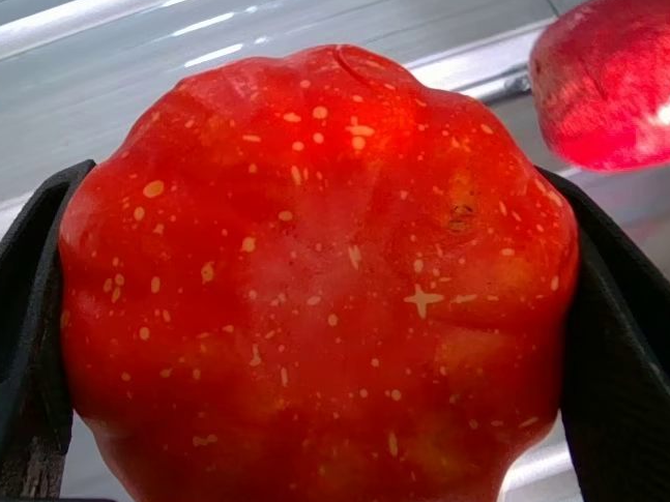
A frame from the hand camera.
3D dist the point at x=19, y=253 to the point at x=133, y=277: 2.1 cm
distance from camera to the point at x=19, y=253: 8.7 cm
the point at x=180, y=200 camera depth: 8.0 cm
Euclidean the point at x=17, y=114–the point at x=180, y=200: 30.0 cm
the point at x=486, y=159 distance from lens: 8.9 cm
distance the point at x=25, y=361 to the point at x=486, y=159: 6.1 cm
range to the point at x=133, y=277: 7.9 cm
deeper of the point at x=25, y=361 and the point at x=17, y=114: the point at x=17, y=114
